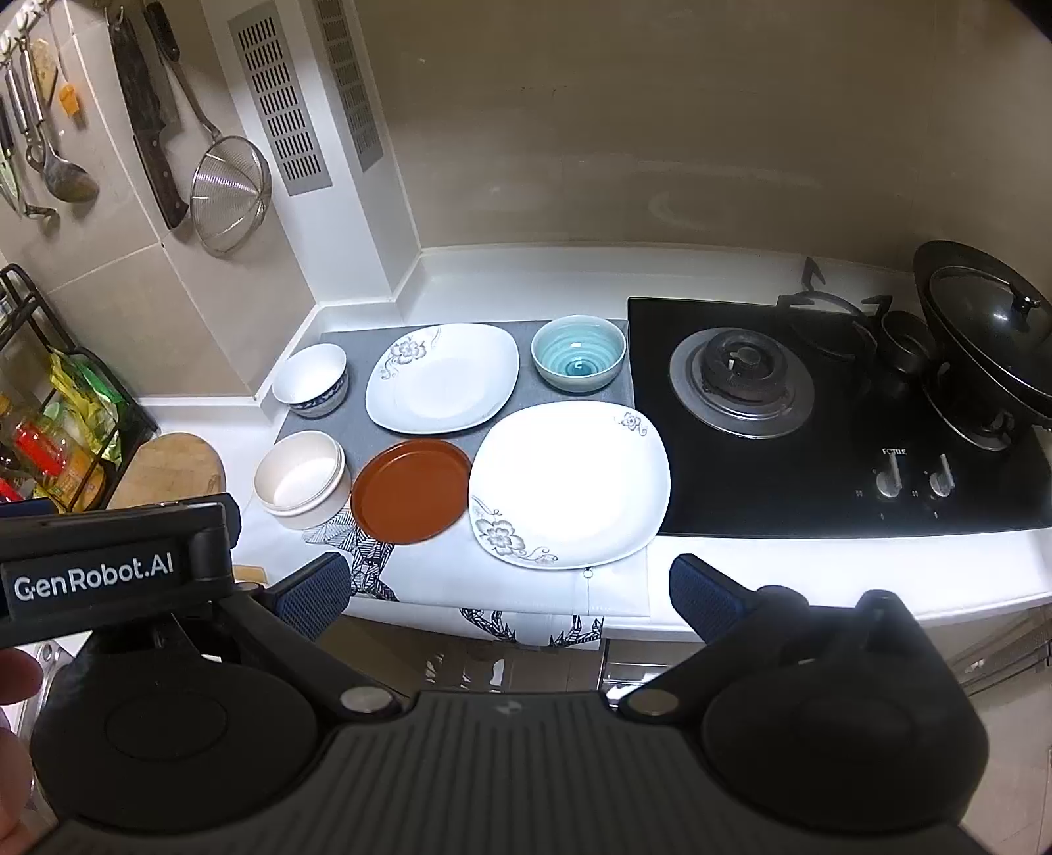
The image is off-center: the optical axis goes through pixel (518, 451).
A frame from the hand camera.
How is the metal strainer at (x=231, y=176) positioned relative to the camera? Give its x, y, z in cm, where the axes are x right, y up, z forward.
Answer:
(-34.9, 33.4, 47.2)
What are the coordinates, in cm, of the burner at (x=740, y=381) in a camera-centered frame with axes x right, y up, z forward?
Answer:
(27.9, 7.8, 55.9)
